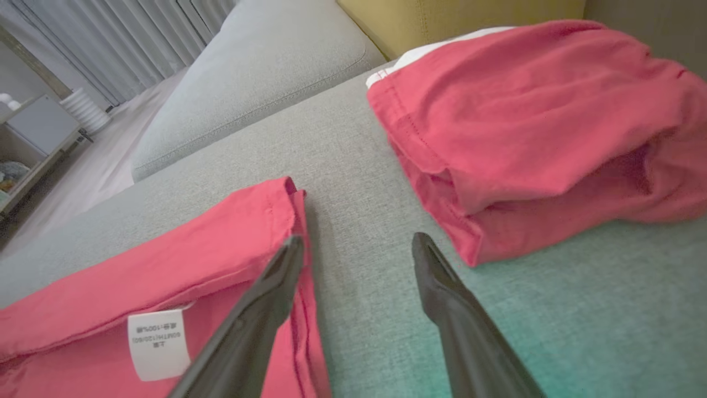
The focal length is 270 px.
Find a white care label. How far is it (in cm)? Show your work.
Pixel: (156, 328)
Edge pixels: (129, 349), (185, 341)
Size in the image = √((185 - 129)² + (349 - 341)²) = 57 px
Real size ≈ 2.6 cm
Distance from the camera = focal length · real size / size in the image = 270 · 2.6 / 57 = 12.3 cm
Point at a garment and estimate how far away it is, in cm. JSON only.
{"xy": [543, 123], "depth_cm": 11.2}
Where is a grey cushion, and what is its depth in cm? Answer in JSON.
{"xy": [290, 47], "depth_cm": 54.0}
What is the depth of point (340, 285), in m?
0.139
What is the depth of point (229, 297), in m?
0.151
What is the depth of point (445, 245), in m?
0.135
